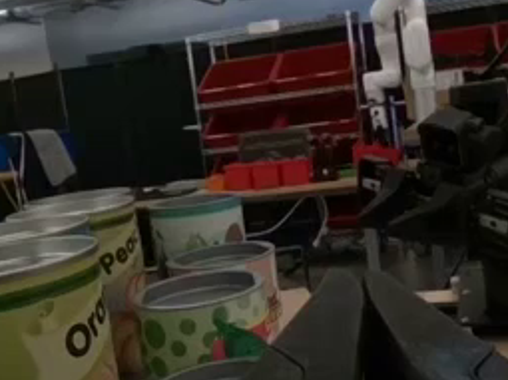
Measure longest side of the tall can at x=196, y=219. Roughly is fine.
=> 6 centimetres
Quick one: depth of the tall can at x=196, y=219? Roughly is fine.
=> 41 centimetres
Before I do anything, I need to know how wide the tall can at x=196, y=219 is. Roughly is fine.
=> 3 centimetres
